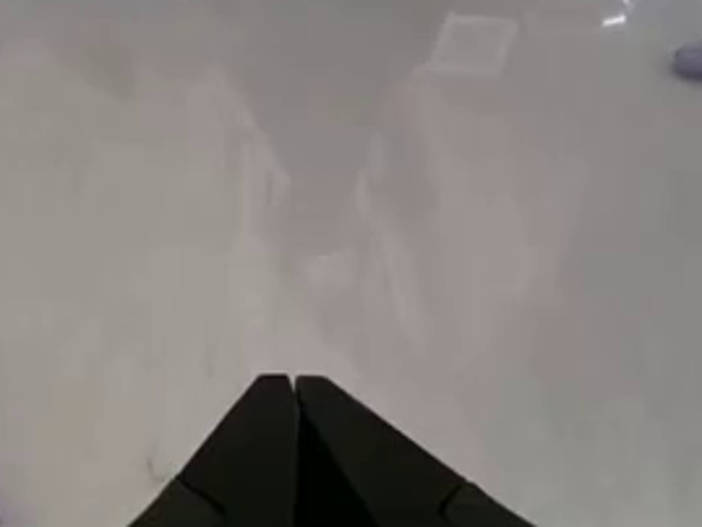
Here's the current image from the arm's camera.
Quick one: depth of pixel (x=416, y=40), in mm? Approximately 394mm.
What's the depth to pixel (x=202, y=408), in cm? 24.1cm from the camera.
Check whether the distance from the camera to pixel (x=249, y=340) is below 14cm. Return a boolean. False
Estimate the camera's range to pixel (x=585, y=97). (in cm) Somewhere near 38.5cm.
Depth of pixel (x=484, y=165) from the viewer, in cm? Its depth is about 34.1cm.
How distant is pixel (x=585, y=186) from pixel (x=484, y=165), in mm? I'd say 39mm.
